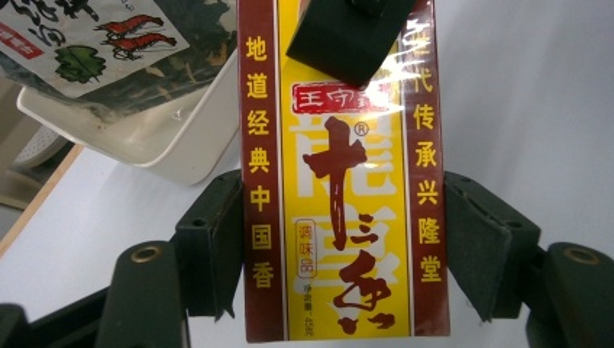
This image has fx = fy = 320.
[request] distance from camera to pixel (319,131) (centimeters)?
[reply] Pixel (319,131) sits about 8.2 centimeters away.
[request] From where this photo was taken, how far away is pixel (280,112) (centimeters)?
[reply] About 8.2 centimeters.
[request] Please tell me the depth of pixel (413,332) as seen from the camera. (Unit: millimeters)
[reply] Approximately 81 millimeters.
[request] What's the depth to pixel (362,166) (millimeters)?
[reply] About 82 millimeters.
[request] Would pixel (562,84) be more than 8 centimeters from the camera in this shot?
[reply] Yes
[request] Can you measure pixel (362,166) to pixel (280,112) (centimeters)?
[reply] My estimate is 2.6 centimeters.
